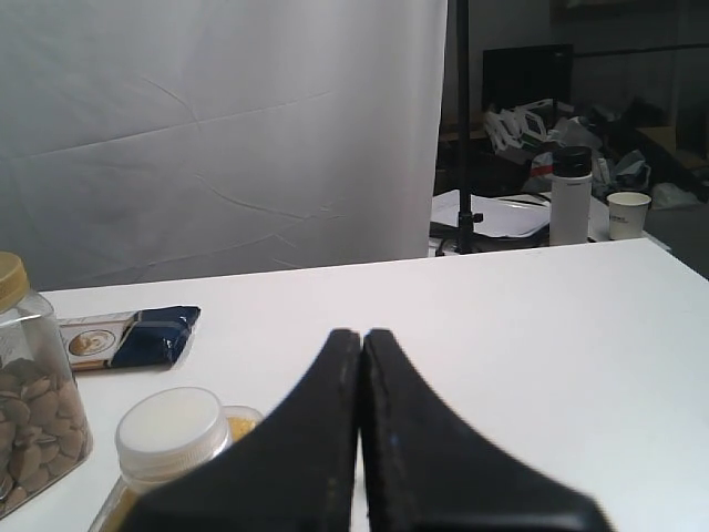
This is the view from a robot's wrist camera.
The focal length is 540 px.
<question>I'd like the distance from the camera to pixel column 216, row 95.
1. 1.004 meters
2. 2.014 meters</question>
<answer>1.</answer>
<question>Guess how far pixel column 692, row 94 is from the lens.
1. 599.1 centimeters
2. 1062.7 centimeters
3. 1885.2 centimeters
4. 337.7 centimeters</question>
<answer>4.</answer>
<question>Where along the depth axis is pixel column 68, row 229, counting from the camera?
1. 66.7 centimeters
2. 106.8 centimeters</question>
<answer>2.</answer>
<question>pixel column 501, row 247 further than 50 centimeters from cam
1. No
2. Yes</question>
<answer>2.</answer>
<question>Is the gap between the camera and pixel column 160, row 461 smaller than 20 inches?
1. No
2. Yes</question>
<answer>2.</answer>
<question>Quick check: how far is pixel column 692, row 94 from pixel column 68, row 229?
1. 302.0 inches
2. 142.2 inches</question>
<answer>2.</answer>
